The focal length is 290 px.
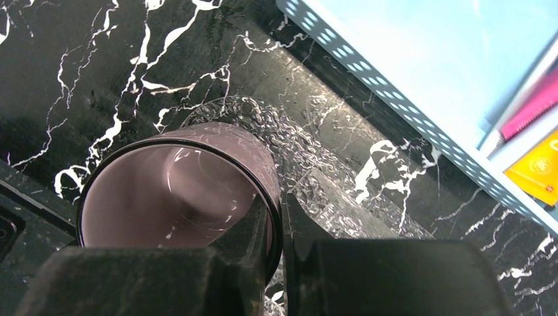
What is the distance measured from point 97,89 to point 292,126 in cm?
16.0

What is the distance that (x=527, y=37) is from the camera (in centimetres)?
23.0

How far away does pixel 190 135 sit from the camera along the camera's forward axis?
122 mm

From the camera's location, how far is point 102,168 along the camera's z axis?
11.5 centimetres

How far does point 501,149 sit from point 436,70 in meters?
0.086

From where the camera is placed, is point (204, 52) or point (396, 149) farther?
point (396, 149)

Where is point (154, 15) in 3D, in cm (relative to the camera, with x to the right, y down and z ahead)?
(-9.5, -11.1, 21.6)

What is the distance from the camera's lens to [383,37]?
225mm

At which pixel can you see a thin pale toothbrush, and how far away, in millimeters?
[490,137], 240 millimeters

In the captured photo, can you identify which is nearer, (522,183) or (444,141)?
(444,141)

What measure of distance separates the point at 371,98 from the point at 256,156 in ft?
0.451

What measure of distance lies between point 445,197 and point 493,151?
0.055m

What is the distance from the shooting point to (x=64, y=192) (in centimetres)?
24.5

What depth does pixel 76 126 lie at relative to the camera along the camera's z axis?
0.232m

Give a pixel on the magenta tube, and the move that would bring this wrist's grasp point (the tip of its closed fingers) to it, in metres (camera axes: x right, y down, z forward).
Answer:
(533, 105), offset (0.205, -0.061, 0.070)

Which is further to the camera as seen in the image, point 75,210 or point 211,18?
point 75,210

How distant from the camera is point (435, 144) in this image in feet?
0.769

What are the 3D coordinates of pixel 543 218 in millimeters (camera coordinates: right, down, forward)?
(166, 36, 178)

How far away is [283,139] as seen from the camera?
0.796 ft
